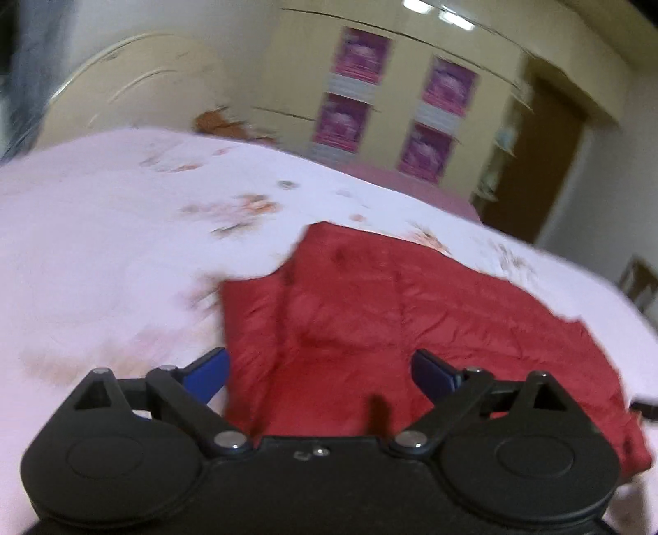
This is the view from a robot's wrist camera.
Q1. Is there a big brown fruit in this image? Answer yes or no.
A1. No.

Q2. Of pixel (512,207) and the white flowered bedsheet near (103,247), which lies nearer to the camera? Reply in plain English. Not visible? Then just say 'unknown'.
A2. The white flowered bedsheet near (103,247), it seems.

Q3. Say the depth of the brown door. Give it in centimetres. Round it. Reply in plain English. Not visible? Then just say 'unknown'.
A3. Depth: 241 centimeters.

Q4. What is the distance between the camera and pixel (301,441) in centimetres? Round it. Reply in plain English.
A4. Estimated at 6 centimeters.

